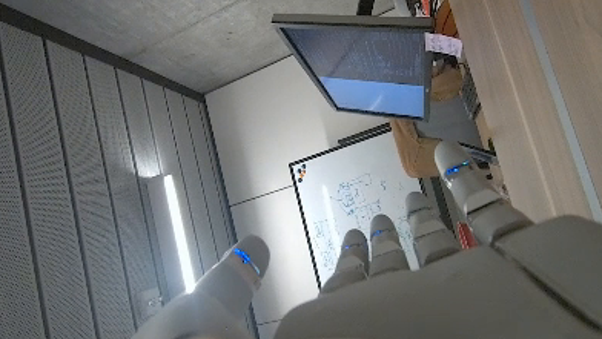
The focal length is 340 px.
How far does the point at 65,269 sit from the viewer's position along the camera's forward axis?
141.1 centimetres

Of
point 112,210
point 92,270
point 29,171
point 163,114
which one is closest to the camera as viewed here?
point 29,171

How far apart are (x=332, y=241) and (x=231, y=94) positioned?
1.375 metres

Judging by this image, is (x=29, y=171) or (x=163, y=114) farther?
(x=163, y=114)

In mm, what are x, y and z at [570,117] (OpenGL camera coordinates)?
(228, 40, -288)

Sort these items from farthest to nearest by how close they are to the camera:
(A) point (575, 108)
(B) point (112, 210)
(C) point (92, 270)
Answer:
(B) point (112, 210)
(C) point (92, 270)
(A) point (575, 108)

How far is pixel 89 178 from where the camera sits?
5.389ft

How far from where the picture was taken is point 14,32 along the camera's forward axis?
1.504 meters

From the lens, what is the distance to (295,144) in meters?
2.546

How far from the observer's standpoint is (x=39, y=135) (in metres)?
1.473

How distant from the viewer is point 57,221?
1436mm

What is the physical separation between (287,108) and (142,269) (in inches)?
56.08

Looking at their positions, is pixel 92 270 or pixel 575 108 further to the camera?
pixel 92 270

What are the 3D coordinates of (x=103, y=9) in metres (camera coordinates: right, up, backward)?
(-0.946, 0.699, -1.675)

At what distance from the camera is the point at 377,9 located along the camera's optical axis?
2.347 metres

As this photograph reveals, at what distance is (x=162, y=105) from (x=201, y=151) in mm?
424

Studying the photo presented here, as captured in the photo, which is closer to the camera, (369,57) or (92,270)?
(369,57)

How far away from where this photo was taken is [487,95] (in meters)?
0.508

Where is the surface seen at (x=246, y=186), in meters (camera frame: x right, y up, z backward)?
(-0.421, -0.126, -2.629)

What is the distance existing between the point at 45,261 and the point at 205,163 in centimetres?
129.9

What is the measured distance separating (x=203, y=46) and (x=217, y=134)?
0.724 m

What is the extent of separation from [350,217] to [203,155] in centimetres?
119.8

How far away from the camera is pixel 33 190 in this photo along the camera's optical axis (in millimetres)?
1379
